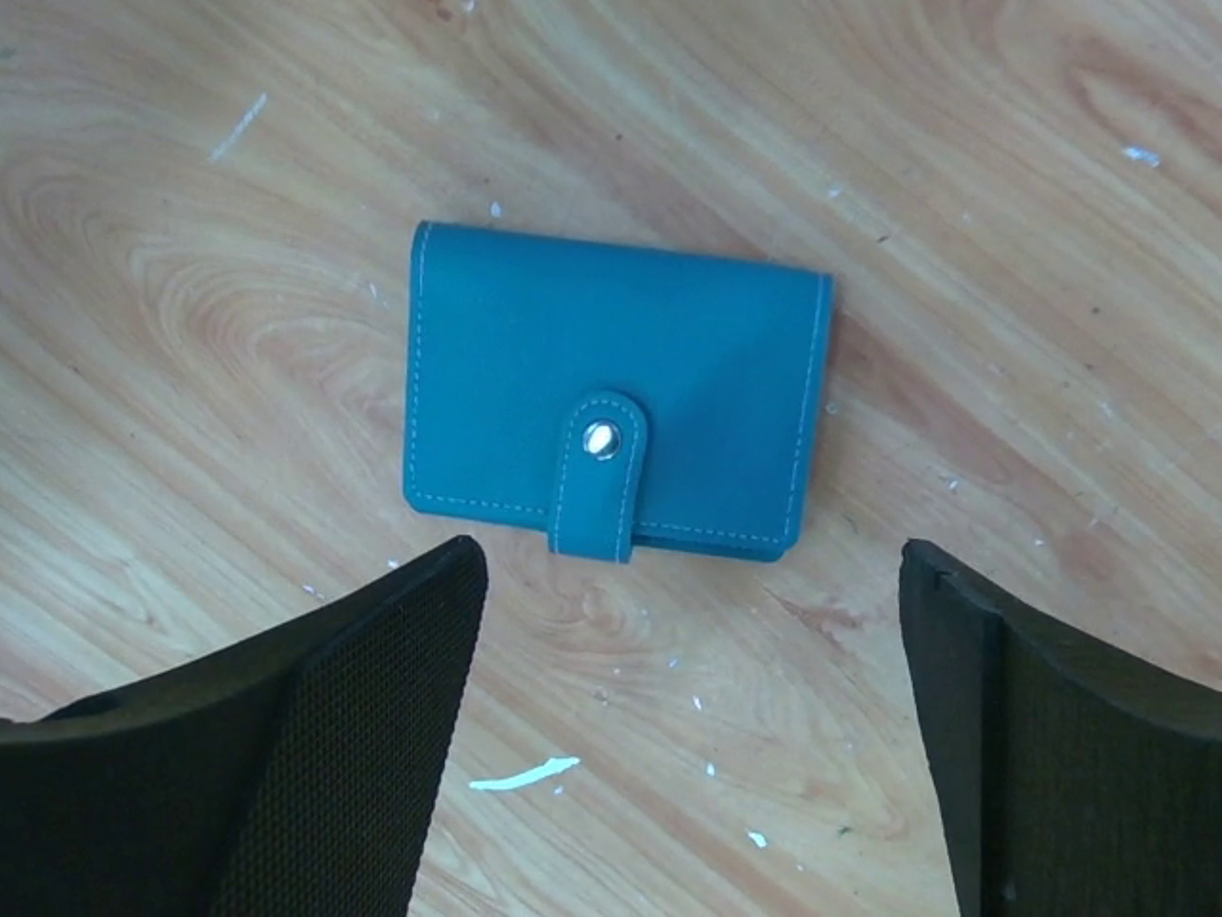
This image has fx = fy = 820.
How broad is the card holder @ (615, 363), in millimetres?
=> about 104mm
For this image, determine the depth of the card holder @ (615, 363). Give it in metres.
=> about 0.204m
